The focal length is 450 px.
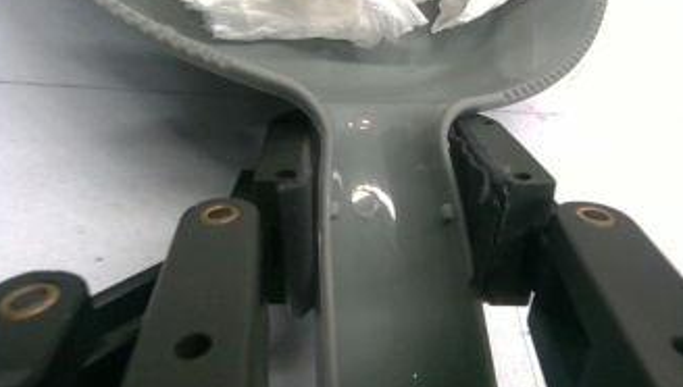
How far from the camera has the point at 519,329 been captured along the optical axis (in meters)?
0.122

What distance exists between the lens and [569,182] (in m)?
0.147

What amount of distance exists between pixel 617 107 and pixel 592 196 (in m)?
0.046

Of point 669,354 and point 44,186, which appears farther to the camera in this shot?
point 44,186

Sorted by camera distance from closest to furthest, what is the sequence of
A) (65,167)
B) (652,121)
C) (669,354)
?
(669,354), (65,167), (652,121)

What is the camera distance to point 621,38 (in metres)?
0.187

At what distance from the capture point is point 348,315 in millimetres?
76

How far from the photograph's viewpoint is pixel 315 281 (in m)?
0.081

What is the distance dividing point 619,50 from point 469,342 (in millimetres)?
167

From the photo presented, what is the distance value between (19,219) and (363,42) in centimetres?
8.7

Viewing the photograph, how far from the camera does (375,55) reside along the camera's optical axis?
121 mm

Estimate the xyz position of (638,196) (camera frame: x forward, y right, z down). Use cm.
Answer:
(15.6, 10.5, 0.1)

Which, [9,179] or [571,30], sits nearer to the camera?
[9,179]

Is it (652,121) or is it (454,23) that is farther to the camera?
(652,121)

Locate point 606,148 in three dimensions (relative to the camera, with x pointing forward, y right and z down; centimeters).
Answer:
(16.0, 9.6, -1.6)

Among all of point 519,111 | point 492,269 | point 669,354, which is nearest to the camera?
point 669,354

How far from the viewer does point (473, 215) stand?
8.3 centimetres

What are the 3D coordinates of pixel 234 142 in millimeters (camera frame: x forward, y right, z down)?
(114, -27, -13)

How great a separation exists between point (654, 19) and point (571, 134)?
9.7 cm

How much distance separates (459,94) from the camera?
109mm

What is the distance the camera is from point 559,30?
0.123m

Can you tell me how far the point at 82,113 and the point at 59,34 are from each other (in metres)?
0.022
